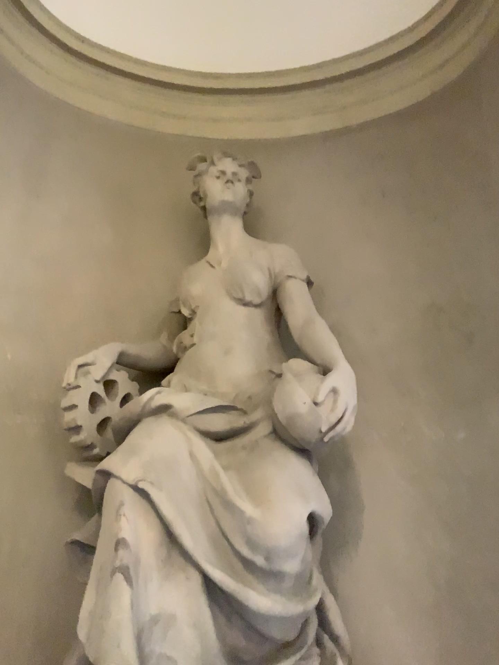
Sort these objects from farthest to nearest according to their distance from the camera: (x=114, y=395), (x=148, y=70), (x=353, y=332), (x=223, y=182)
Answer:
1. (x=148, y=70)
2. (x=353, y=332)
3. (x=223, y=182)
4. (x=114, y=395)

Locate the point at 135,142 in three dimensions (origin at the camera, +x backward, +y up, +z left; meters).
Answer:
(-4.07, 1.38, 0.85)

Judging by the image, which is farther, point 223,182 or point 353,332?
point 353,332

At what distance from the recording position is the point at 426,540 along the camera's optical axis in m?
2.90

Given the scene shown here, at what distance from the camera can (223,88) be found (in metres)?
4.28

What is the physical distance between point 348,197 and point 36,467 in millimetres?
2634

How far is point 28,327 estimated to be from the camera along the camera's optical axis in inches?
131

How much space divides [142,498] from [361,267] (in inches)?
86.9

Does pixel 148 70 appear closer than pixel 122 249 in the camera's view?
No

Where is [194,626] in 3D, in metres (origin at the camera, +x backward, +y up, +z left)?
(-2.02, -1.08, 0.20)

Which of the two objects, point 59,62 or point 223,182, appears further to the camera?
point 59,62

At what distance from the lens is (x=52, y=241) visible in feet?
11.7

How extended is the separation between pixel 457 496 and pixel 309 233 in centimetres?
193

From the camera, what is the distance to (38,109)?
374 cm

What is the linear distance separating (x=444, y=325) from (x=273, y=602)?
6.04 ft

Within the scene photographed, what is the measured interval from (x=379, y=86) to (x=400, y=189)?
882 mm

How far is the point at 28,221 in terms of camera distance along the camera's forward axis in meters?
3.50

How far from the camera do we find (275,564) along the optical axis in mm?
2100

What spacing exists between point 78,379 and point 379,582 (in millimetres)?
1918

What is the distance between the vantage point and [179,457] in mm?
2225

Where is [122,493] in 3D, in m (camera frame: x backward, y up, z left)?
(-2.02, -0.59, 0.47)

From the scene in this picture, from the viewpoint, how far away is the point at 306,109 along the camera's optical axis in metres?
4.18

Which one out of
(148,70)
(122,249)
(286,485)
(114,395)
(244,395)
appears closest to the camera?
(286,485)
